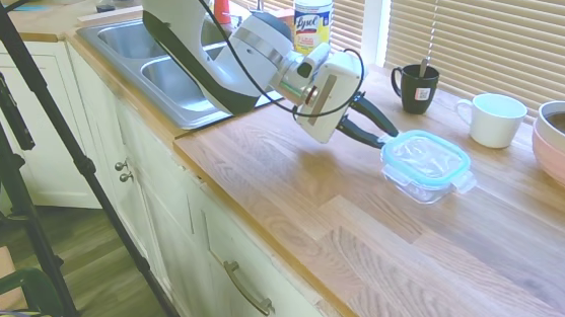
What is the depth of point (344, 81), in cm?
67.8
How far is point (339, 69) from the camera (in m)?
0.663
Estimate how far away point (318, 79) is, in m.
0.695
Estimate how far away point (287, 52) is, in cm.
66.7
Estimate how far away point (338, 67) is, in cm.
66.2
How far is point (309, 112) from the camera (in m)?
0.770
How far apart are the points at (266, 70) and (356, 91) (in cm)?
17.0
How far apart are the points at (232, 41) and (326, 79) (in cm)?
17.4
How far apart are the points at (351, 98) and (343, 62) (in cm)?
7.1
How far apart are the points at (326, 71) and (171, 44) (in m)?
0.269
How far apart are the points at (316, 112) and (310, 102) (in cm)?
2.8
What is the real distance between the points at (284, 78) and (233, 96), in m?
0.124
